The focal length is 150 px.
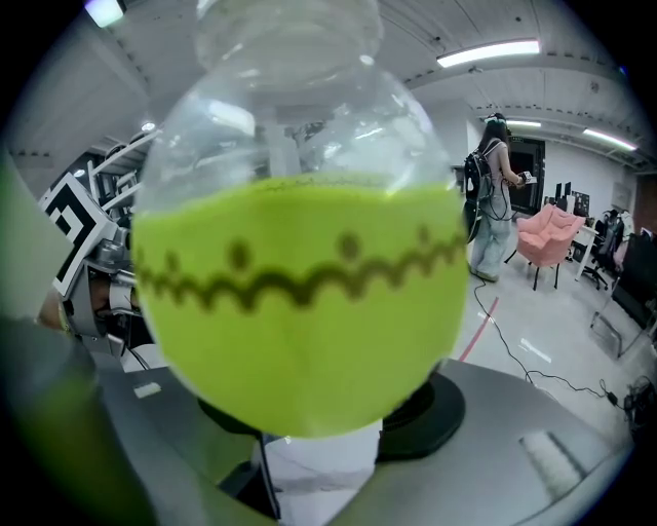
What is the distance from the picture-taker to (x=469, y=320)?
884 mm

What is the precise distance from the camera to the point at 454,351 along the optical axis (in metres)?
0.729

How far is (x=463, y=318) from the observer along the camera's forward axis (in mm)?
910
